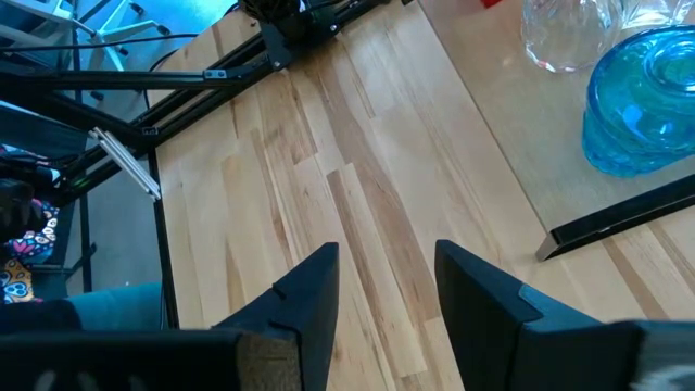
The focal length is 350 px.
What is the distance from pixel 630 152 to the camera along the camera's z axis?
19.5cm

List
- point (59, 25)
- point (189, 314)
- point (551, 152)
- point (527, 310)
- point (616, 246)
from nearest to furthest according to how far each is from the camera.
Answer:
point (527, 310) → point (551, 152) → point (616, 246) → point (189, 314) → point (59, 25)

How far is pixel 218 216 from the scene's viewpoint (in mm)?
575

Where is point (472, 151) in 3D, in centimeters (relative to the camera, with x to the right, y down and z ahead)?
(14.7, -5.5, 43.7)

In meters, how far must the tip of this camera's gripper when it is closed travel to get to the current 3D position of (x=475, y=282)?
0.036

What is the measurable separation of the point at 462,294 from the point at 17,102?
66.4cm

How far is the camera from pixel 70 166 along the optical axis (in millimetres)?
729

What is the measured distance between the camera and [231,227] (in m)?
0.560

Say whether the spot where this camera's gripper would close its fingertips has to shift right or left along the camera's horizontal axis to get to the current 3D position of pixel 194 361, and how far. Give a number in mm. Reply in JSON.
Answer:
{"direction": "left", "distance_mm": 26}

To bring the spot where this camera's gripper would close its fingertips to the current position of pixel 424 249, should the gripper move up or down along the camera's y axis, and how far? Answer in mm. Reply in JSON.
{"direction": "down", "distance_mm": 47}

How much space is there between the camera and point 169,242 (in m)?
0.606

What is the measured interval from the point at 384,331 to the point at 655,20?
0.387 meters

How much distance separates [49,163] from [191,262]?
424 mm

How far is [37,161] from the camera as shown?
700 mm

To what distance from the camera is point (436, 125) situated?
463 mm

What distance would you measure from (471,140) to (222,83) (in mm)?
410

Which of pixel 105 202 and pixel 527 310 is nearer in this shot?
pixel 527 310

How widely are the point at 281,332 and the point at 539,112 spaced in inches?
11.16

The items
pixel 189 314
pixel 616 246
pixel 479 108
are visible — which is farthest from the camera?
pixel 189 314

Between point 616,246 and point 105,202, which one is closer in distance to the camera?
point 616,246

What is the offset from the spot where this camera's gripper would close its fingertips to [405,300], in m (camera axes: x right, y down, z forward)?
(0.052, 0.108, 0.319)

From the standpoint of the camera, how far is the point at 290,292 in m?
0.071

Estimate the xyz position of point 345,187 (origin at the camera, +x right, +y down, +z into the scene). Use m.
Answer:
(-0.011, -0.012, 0.495)

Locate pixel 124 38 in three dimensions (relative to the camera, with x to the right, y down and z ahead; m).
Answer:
(-1.453, -0.992, 2.206)

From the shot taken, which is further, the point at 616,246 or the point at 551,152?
the point at 616,246

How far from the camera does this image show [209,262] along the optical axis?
561mm

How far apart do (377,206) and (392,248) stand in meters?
0.059
